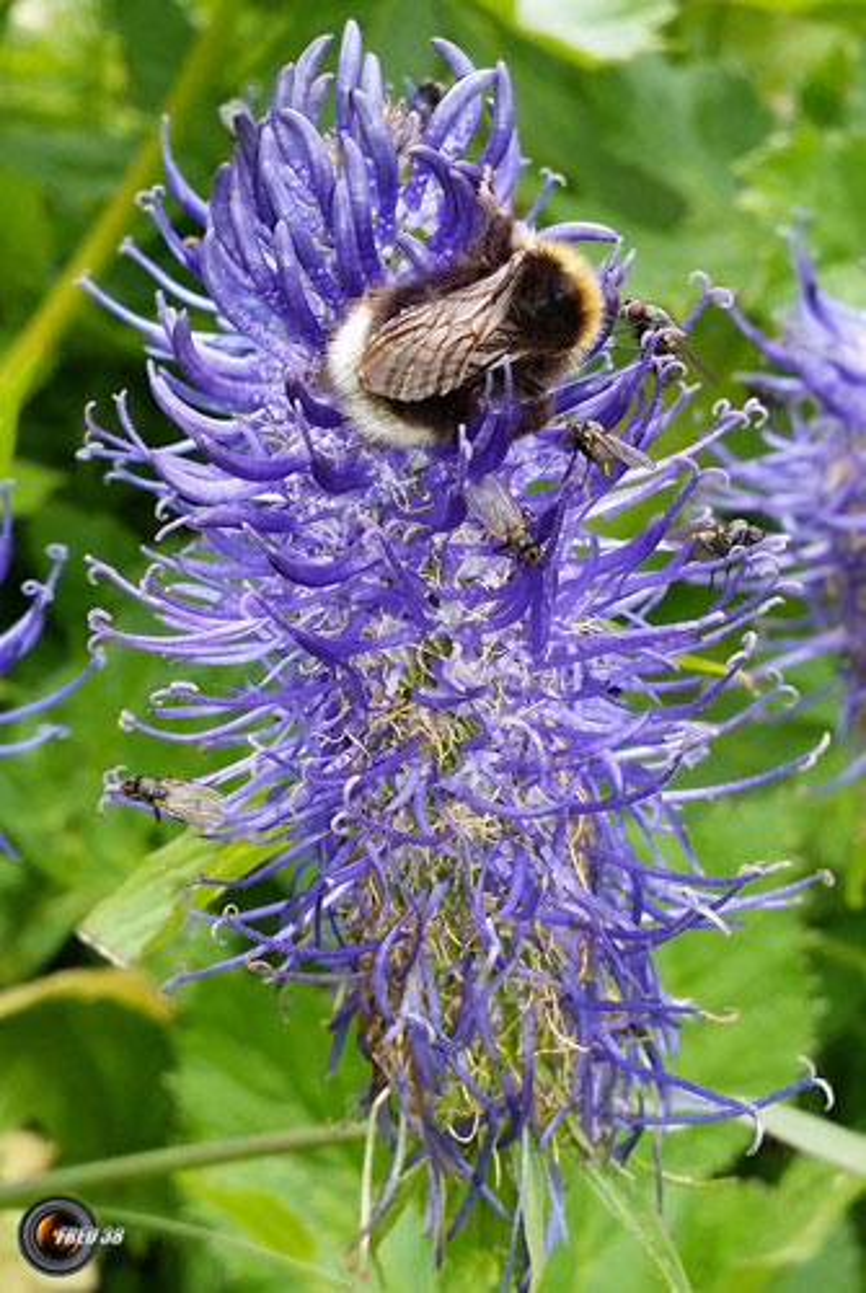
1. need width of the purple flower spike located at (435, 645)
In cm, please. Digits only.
3.7
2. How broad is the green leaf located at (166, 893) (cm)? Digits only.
0.4
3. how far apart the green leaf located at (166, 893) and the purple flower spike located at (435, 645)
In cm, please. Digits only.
2.4
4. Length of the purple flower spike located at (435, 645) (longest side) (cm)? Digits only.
6.6
